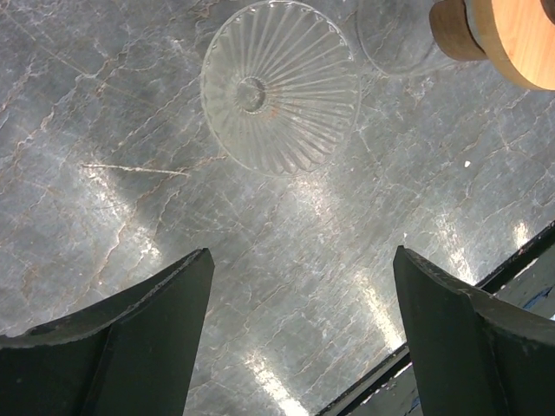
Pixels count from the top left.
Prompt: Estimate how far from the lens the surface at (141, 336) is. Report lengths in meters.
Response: Seen from the camera, the surface at (141, 336) lies at a depth of 0.087 meters.

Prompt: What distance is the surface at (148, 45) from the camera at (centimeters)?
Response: From the lens, the surface at (148, 45) is about 25.2 centimeters away.

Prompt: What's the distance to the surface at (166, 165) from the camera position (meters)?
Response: The camera is separated from the surface at (166, 165) by 0.278 meters.

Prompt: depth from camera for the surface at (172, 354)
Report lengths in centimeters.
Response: The surface at (172, 354) has a depth from the camera of 10.5 centimeters.

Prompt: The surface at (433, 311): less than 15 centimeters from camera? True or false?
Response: True.

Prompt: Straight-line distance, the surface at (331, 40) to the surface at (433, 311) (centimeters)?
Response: The vector from the surface at (331, 40) to the surface at (433, 311) has a length of 24.9 centimeters.

